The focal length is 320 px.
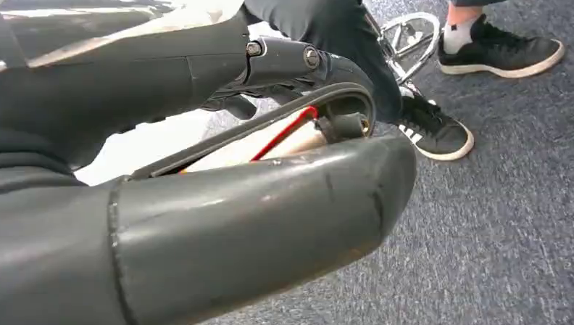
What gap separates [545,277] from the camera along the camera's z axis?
0.515 metres

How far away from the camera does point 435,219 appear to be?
0.695 meters

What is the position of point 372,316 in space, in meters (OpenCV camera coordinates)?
(0.183, 0.329, 0.664)

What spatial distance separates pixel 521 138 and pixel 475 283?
0.332 m

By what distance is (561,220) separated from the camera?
55.1cm

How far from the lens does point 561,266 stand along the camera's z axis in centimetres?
51.2

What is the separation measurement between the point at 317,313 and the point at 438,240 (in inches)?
13.12

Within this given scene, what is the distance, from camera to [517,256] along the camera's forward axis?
558mm

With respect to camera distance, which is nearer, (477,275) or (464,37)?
(477,275)

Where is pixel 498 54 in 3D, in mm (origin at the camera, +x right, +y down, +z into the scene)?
(514, -263, 764)

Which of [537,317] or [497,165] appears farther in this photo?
[497,165]

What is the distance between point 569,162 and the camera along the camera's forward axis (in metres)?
0.595

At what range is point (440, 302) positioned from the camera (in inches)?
23.34

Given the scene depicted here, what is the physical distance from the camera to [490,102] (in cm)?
77.4

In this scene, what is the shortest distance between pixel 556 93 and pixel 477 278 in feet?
1.473

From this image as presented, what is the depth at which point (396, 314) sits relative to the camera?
2.085ft

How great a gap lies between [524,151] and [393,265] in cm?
36.6

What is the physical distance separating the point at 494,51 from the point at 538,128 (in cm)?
22.3

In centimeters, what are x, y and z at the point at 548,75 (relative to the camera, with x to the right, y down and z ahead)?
(59.8, -19.8, 72.1)

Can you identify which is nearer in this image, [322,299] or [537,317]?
[537,317]

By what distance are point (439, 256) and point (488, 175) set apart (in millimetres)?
208
